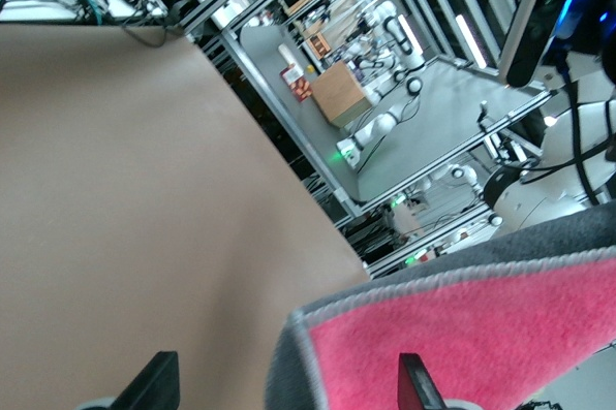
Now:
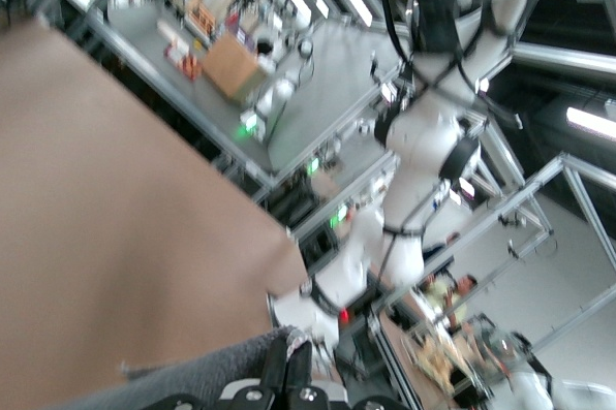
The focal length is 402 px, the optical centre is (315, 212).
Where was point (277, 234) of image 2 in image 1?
[354, 265]
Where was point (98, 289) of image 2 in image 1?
[191, 288]
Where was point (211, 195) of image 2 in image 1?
[300, 216]
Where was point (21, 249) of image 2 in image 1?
[138, 238]
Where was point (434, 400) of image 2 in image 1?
out of view
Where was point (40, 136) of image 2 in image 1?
[169, 139]
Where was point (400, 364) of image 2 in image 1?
out of view
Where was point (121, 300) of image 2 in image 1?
[208, 302]
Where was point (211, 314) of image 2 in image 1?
hidden
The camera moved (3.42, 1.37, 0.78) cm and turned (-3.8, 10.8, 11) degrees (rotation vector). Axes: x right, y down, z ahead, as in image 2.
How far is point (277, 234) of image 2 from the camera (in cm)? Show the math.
Match in image 1: (354, 265)
Lens distortion: small
Corrected for the turn = (354, 265) rotated by (3.8, -10.8, -11) degrees = (285, 237)
Parallax in x = 285 - 277 = 8 px, too small to triangulate
Estimated depth ≈ 163.1 cm
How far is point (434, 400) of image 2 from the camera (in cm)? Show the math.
Match in image 1: out of view, so can't triangulate
Estimated depth ≈ 184.2 cm
